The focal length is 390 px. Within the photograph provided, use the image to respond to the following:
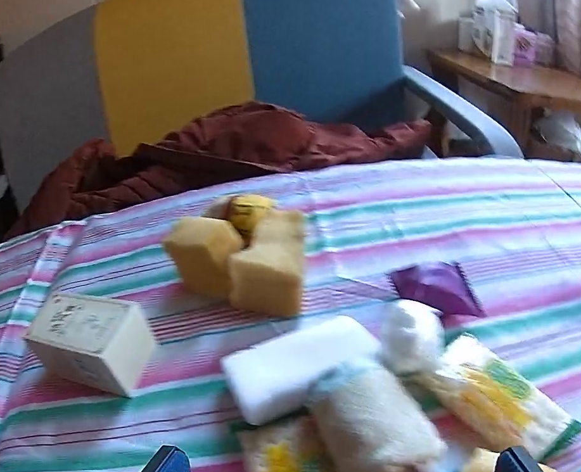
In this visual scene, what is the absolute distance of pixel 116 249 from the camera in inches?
16.37

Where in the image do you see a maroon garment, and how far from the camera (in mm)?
(199, 146), 589 mm

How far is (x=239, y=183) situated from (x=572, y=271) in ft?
1.289

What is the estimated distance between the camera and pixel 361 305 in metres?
0.302

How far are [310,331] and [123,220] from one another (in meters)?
0.321

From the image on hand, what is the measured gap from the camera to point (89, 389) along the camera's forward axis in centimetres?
26.4

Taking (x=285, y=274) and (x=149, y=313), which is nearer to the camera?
(x=285, y=274)

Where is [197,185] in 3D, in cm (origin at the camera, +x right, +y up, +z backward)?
(-13.5, 7.7, -56.1)

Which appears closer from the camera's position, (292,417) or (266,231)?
(292,417)

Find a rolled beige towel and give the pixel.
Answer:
(369,425)

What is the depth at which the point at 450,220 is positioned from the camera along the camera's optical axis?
0.384 metres

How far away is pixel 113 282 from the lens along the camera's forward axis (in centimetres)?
37.0

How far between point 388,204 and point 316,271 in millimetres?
127

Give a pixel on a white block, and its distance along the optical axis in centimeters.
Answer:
(303, 369), 22.6 centimeters

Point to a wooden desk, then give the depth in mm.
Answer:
[534, 82], 831 mm

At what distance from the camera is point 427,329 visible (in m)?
0.225

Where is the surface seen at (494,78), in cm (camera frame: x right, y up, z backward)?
(47.3, 42.2, -82.1)

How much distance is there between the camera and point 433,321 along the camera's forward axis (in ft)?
0.749

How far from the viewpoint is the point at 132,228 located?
446 millimetres

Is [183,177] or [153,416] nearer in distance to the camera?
[153,416]

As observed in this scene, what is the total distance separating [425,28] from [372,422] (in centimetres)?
132.4
